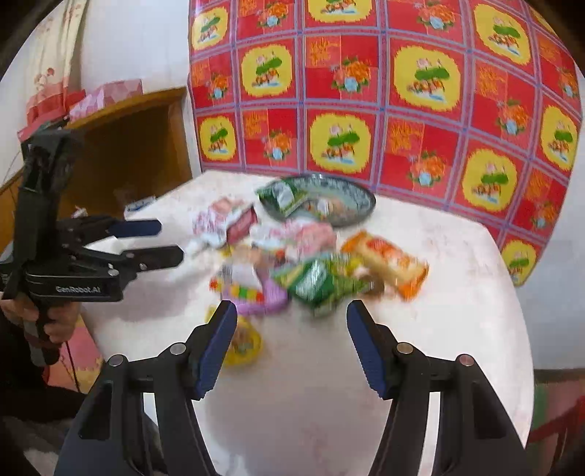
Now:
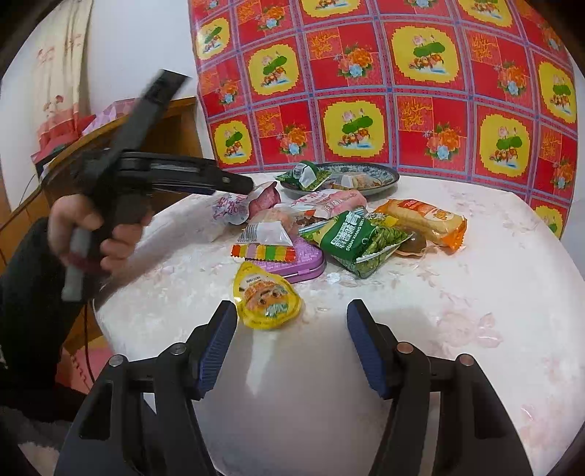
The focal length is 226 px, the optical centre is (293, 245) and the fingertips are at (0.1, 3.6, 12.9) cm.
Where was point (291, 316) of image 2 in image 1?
[256, 354]
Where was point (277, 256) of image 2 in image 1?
[248, 297]
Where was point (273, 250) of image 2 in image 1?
[245, 291]
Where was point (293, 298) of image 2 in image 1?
[256, 338]
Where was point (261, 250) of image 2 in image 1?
[235, 290]
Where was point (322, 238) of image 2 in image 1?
[289, 283]
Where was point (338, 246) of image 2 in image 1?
[301, 295]
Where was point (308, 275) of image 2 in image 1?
[274, 312]
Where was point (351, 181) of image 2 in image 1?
[326, 206]
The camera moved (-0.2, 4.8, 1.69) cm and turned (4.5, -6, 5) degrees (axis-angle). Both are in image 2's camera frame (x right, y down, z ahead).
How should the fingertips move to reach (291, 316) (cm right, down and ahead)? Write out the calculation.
Match in image 1: (256, 354)
Lens distortion: too large to triangulate
Depth by eye ≈ 12.4 cm
Right of the camera = (x − centre x) × depth / focal length = (291 − 293) × 12.4 / 226 = -0.1 cm
Down from the camera = (y − centre y) × depth / focal length = (316 − 245) × 12.4 / 226 = 3.9 cm
From the fingertips = (right, down, depth) − fingertips = (-0.1, 3.9, 12.4) − (0.1, 3.6, 12.9) = (-0.2, 0.3, -0.5) cm
Between the fingers? yes
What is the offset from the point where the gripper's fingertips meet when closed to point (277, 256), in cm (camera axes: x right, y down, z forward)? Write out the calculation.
Match in image 1: (248, 297)
Lens distortion: small
Corrected for the turn = (248, 297) rotated by (-4.5, 6, -5) degrees = (277, 318)
Parallax in y = 318 − 256 = 62 px
Pixels from centre = 318 − 245 = 73 px
Depth = (focal length × move down − pixels from centre × move ahead) / parallax = (226 × 4.8 − 73 × 1.69) / 62 = (1084.8 − 123.37) / 62 = 961.43 / 62 = 15.5 cm
Right of the camera = (x − centre x) × depth / focal length = (277 − 293) × 15.5 / 226 = -1.1 cm
Down from the camera = (y − centre y) × depth / focal length = (256 − 245) × 15.5 / 226 = 0.8 cm
From the fingertips = (right, down, depth) − fingertips = (-1.1, 0.8, 15.5) − (0.1, 3.6, 12.9) = (-1.2, -2.8, 2.6) cm
Between the fingers? no
